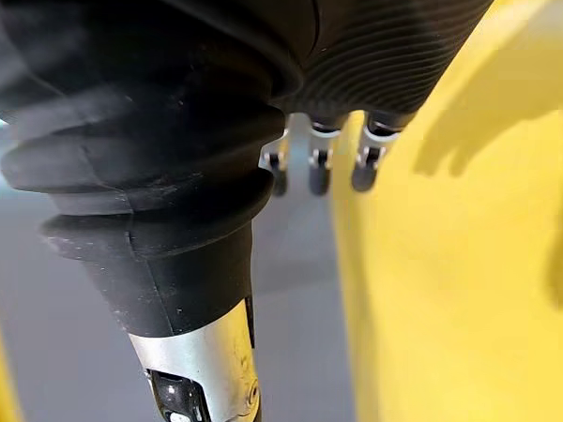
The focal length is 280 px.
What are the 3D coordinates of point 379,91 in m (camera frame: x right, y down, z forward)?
(0.031, -0.038, 0.092)

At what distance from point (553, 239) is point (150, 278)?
17.1 centimetres

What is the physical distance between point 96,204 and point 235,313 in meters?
0.05

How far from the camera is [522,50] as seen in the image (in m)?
0.14

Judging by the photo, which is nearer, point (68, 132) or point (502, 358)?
point (68, 132)

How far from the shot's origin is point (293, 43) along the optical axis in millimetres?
65

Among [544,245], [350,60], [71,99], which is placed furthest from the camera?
[544,245]

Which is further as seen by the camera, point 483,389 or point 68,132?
point 483,389

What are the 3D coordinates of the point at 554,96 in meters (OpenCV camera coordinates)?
(0.123, -0.052, 0.129)

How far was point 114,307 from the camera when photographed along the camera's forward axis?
77 millimetres

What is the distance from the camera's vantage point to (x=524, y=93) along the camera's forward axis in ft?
0.46

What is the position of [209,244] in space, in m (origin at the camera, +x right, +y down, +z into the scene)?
(-0.019, 0.009, 0.074)

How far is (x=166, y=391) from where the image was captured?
8.5cm

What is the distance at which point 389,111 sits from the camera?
0.10m

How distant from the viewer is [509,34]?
143mm

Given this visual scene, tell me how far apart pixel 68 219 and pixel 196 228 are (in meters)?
0.03

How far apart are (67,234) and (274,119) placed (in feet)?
0.18

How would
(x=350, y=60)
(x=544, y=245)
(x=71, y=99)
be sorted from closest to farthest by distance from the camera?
(x=71, y=99)
(x=350, y=60)
(x=544, y=245)

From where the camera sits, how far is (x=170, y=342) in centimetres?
8.0

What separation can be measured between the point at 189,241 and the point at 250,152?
0.084 feet

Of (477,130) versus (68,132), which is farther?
(477,130)

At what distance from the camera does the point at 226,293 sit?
0.275 feet

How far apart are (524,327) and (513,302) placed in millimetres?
13
